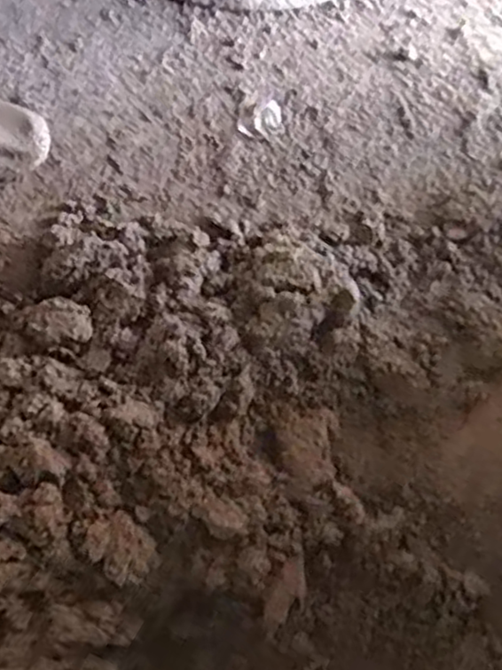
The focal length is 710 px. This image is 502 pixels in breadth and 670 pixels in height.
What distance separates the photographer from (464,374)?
844 mm

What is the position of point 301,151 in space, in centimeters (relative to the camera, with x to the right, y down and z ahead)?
(6.4, -23.3, 93.2)

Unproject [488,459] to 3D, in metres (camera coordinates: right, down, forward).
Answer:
(0.275, 0.146, 0.820)

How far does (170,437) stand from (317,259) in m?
0.272

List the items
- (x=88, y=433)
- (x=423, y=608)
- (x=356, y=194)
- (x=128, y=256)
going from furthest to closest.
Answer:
(x=356, y=194)
(x=128, y=256)
(x=423, y=608)
(x=88, y=433)

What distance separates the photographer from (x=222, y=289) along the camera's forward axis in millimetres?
810

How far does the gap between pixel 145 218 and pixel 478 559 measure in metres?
0.555

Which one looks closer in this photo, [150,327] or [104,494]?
[104,494]

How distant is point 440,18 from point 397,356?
0.495 metres

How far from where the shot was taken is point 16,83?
92.2 cm

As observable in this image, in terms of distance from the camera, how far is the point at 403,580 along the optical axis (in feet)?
2.481

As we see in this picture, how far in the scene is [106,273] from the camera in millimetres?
806

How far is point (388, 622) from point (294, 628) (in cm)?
11.4

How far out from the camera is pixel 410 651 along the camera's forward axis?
0.739 meters

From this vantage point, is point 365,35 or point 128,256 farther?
point 365,35

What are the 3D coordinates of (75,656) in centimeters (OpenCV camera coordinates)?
(-15.9, 29.2, 61.3)

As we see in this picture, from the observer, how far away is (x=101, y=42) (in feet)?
3.137

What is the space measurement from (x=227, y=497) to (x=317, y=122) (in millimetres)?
516

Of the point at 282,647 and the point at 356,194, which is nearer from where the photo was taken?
the point at 282,647

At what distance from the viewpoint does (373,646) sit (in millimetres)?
738

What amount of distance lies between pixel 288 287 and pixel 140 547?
1.051 ft

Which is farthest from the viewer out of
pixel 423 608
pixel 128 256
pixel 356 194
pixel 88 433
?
pixel 356 194

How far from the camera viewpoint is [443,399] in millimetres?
837
